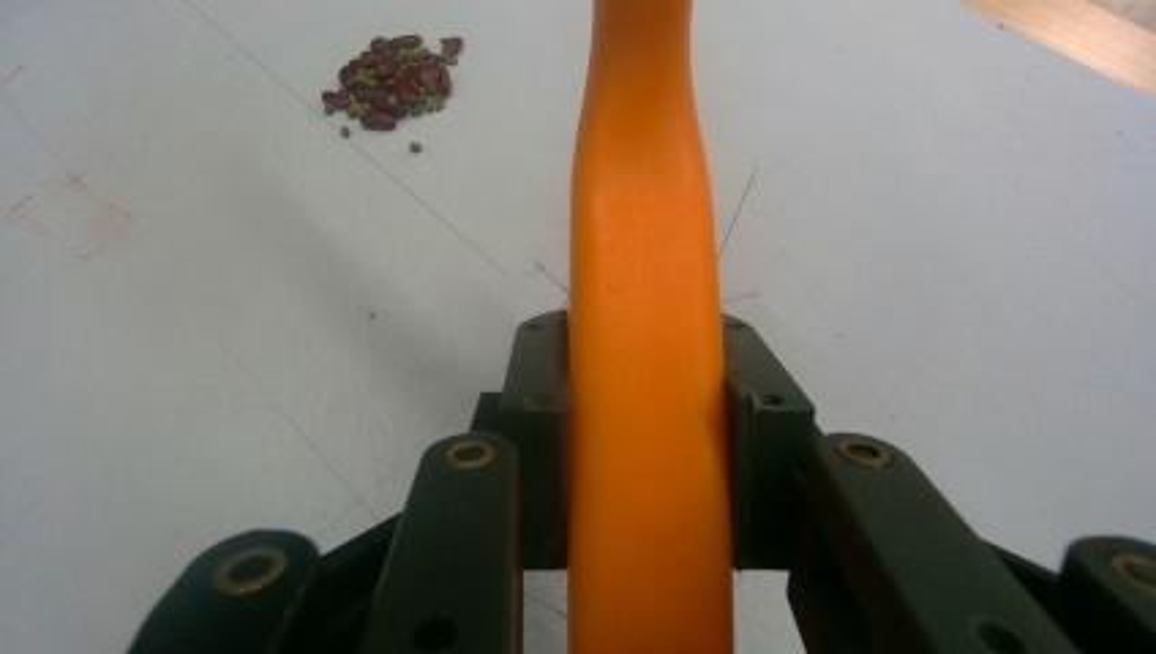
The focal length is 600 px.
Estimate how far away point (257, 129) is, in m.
0.259
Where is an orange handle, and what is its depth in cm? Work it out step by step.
Location: (647, 450)
Edges: (571, 326), (718, 326)
Span in pixels = 718 - 571 = 147 px
Actual span ~ 2.1 cm
Distance from the camera = focal length * actual span / span in pixels = 600 * 2.1 / 147 = 8.6 cm
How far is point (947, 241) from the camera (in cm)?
25.1
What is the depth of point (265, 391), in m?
0.205
